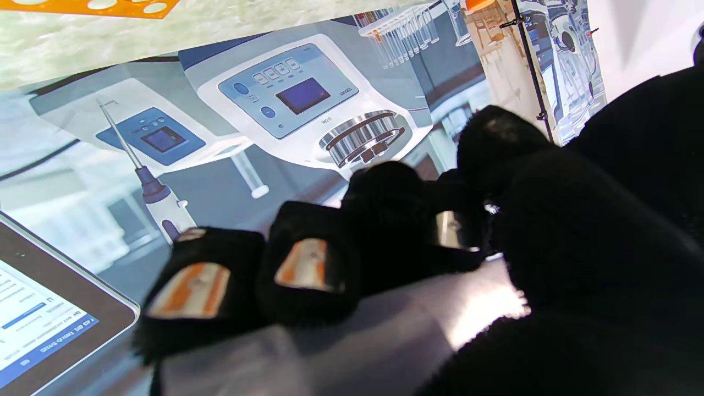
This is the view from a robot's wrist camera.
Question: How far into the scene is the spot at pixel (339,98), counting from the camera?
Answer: Around 0.799 m.

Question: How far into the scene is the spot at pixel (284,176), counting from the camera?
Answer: Around 0.664 m.

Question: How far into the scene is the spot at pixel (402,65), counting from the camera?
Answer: Around 1.025 m.

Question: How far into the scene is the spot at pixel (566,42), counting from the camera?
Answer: Around 1.737 m.

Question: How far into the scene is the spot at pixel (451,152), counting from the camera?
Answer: Around 1.141 m.

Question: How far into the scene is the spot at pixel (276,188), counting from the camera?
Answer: Around 0.649 m.

